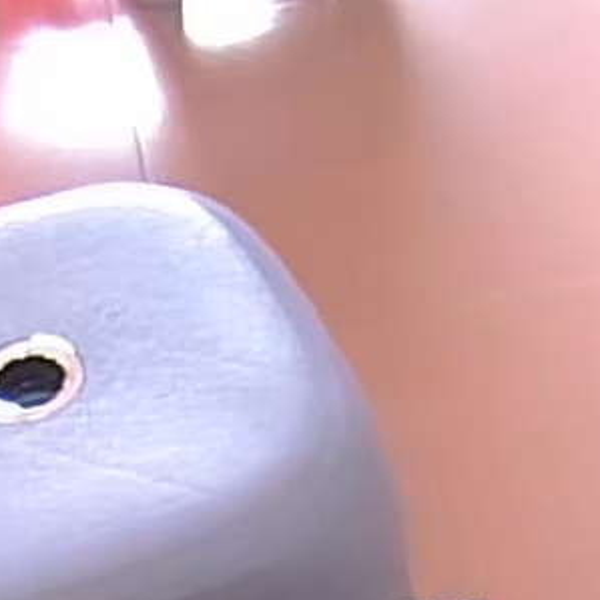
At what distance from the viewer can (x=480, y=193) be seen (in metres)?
1.47

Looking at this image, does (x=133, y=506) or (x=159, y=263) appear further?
(x=159, y=263)

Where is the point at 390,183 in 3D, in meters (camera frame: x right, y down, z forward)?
(0.096, -0.124, 1.462)

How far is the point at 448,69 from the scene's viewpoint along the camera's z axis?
5.186ft

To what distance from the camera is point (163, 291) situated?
59.1 cm

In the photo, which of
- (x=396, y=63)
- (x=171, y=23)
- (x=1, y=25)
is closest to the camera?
(x=396, y=63)

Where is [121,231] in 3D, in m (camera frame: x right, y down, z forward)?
(-0.083, -0.032, 0.624)

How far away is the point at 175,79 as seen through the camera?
156.7 centimetres

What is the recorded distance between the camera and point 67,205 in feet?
2.14

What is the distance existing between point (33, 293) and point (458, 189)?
0.93 m

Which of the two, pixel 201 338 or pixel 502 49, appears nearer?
pixel 201 338

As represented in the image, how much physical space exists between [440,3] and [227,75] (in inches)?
12.11

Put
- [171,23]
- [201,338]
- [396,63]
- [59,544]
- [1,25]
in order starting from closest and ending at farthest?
[59,544]
[201,338]
[396,63]
[171,23]
[1,25]

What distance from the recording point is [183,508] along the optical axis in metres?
0.51

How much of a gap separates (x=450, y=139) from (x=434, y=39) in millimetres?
180

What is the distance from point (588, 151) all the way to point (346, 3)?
0.35m

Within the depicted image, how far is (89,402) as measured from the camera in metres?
0.55

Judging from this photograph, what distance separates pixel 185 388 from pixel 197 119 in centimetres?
100.7

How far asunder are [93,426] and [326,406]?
94mm

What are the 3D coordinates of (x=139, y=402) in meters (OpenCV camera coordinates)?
(-0.066, 0.042, 0.548)

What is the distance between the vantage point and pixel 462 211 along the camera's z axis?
145.5 centimetres

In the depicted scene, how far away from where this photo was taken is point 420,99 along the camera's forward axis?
5.019ft

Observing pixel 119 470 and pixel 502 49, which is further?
pixel 502 49
